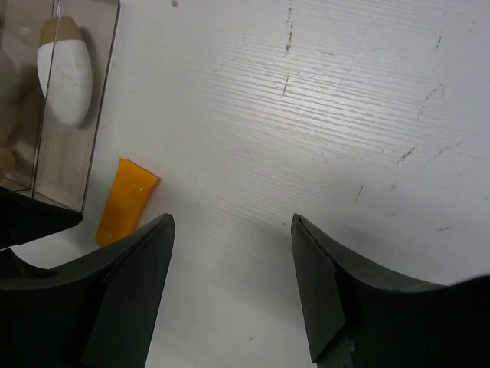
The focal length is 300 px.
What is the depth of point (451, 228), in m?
0.21
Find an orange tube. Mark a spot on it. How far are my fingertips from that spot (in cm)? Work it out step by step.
Where the fingertips would meet: at (232, 222), depth: about 14.9 cm
Orange tube: at (126, 202), depth: about 28.6 cm
Forward = object depth - fingertip depth = 28.6 - 14.9 = 13.7 cm
Right of the fingertips: about -10.7 cm
Down from the fingertips: about -0.3 cm
Total distance = sqrt(forward^2 + right^2 + down^2) = sqrt(13.7^2 + (-10.7)^2 + (-0.3)^2) = 17.4 cm
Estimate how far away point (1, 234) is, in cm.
24.2
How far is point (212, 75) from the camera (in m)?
0.26
